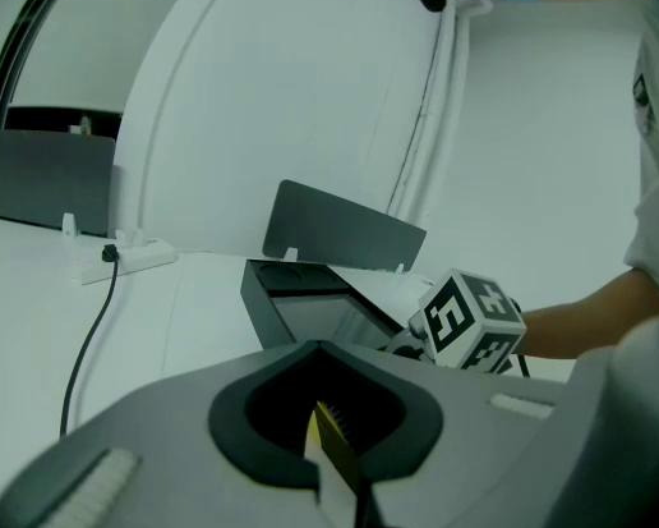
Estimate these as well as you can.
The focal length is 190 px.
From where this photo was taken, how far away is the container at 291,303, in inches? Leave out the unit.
12.0
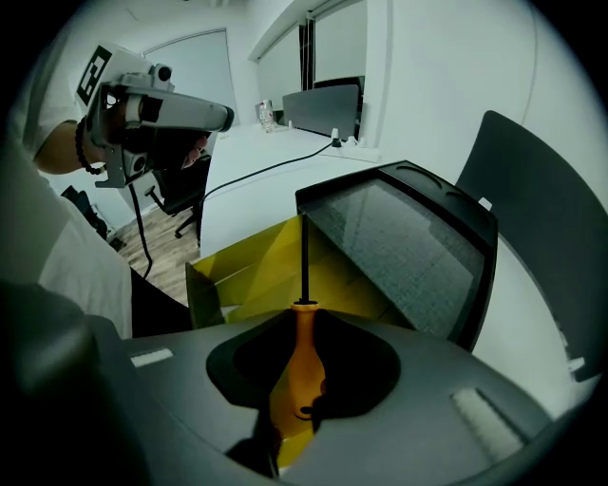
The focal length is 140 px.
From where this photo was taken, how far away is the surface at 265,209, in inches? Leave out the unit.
10.3
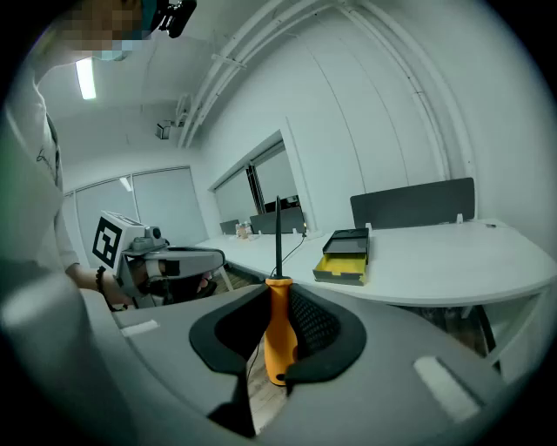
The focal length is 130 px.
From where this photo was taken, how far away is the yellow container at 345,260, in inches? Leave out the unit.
22.0
